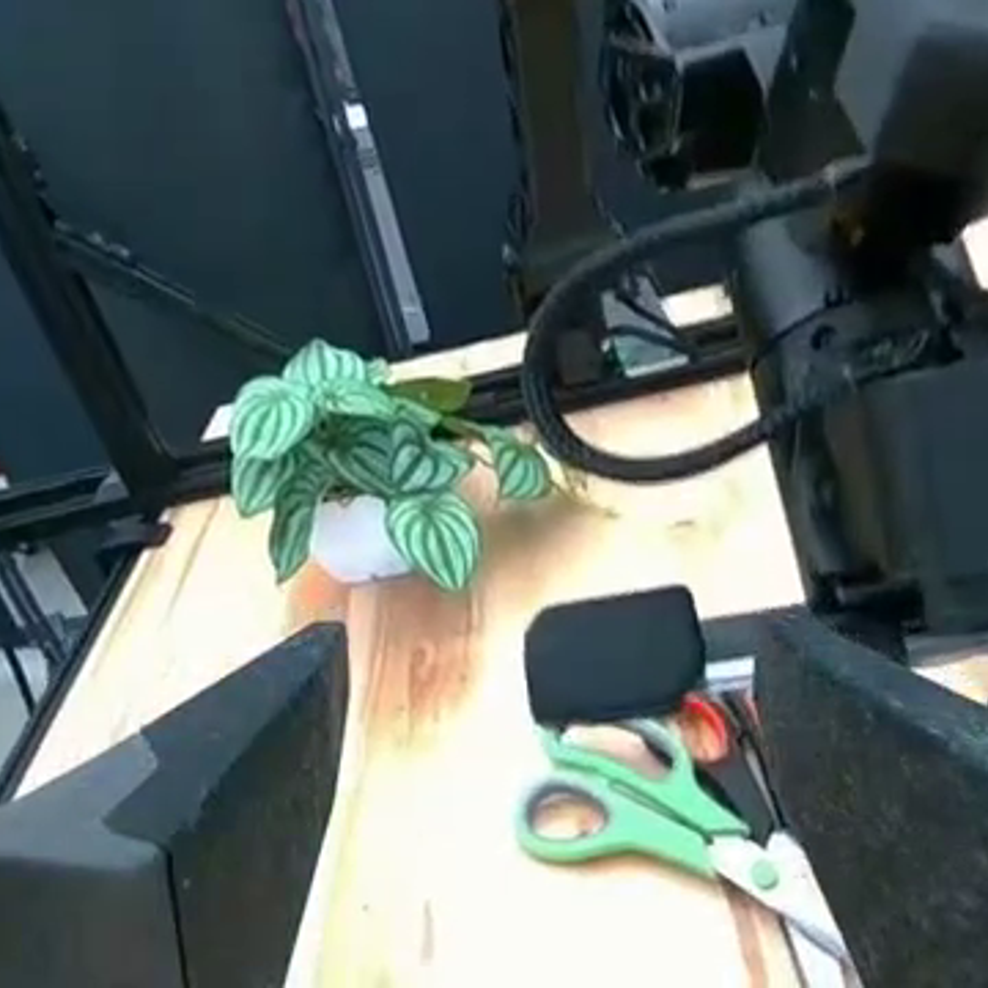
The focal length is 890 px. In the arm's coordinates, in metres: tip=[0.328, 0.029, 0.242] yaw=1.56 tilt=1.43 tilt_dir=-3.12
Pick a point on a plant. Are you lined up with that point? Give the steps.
Plant: pixel (341, 434)
Spot straight below the gripper: below the picture
Offset right in the picture: about -0.118 m
Offset up in the picture: about 0.387 m
Picture right, in the arm's axes = (cos(yaw), sin(yaw)) = (cos(1.56), sin(1.56)) = (0.011, 1.000)
Picture up, in the arm's axes = (-sin(yaw), cos(yaw)) = (-1.000, 0.011)
Move = offset right * picture right + offset up * picture up = -0.118 * (0.011, 1.000) + 0.387 * (-1.000, 0.011) = (-0.388, -0.114) m
Goal = tip + move = (0.328, 0.029) + (-0.388, -0.114) = (-0.060, -0.085) m
Distance to move = sqrt((-0.388)^2 + (-0.114)^2) = 0.404 m
Lined up (within 0.02 m)? 0.404 >= 0.02, so no
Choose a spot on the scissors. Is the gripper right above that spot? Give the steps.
Scissors: pixel (671, 824)
Spot straight below the gripper: below the picture
Offset right in the picture: about 0.013 m
Offset up in the picture: about 0.163 m
Picture right, in the arm's axes = (cos(yaw), sin(yaw)) = (cos(1.56), sin(1.56)) = (0.011, 1.000)
Picture up, in the arm's axes = (-sin(yaw), cos(yaw)) = (-1.000, 0.011)
Move = offset right * picture right + offset up * picture up = 0.013 * (0.011, 1.000) + 0.163 * (-1.000, 0.011) = (-0.163, 0.015) m
Goal = tip + move = (0.328, 0.029) + (-0.163, 0.015) = (0.165, 0.044) m
Distance to move = sqrt((-0.163)^2 + 0.015^2) = 0.164 m
Lined up (within 0.02 m)? 0.164 >= 0.02, so no
